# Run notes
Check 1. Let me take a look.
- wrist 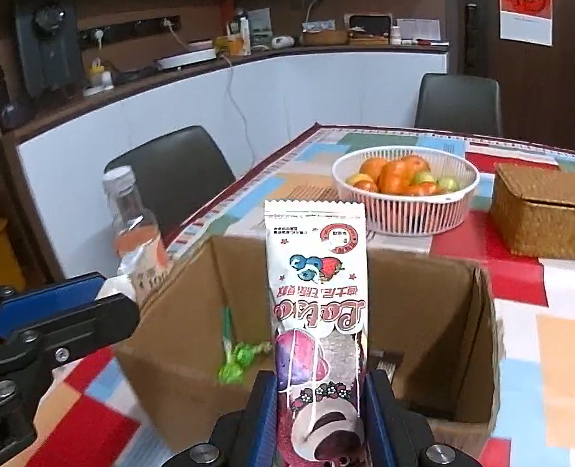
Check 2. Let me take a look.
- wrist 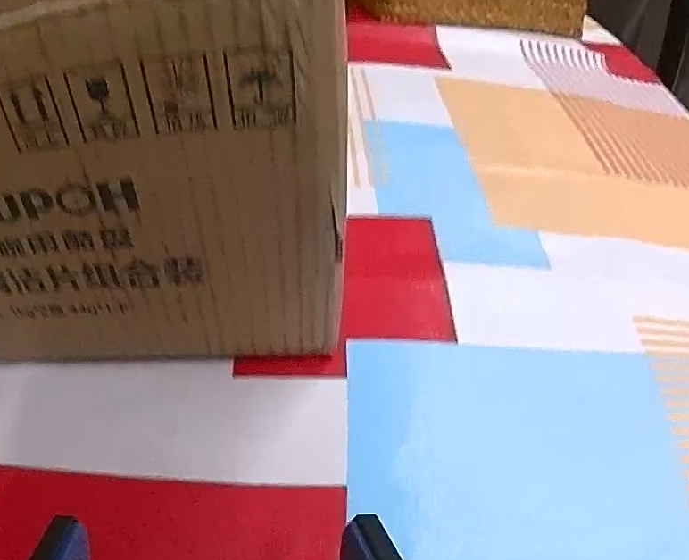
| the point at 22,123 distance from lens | 13.3 centimeters |
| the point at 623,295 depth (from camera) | 26.9 centimeters |
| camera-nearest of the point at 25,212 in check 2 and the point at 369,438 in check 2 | the point at 25,212 in check 2 |
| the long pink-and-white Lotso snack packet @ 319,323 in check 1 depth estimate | 12.3 centimeters |
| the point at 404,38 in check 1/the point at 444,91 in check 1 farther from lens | the point at 404,38 in check 1 |
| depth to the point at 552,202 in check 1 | 45.0 centimeters |
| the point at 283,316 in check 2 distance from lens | 20.3 centimeters |
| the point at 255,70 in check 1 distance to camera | 179.3 centimeters |
